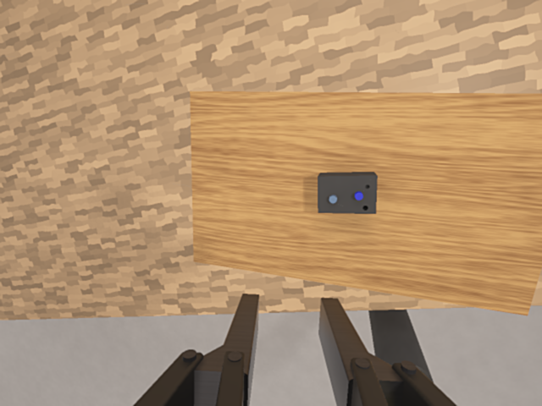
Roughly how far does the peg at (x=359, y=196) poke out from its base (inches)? 0.4 inches
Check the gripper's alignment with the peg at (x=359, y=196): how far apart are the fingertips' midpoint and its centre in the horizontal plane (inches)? 1.9 inches
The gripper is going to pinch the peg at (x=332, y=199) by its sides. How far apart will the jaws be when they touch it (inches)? 0.4 inches
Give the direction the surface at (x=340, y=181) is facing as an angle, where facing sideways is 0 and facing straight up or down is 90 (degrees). 90 degrees
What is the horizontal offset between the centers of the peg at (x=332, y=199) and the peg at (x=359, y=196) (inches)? 1.4 inches
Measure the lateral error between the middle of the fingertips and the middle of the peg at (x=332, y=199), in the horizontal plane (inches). 0.5 inches
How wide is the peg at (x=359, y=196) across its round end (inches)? 0.4 inches
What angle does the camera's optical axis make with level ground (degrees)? 71 degrees
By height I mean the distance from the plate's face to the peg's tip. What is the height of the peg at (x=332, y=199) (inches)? 0.4 inches
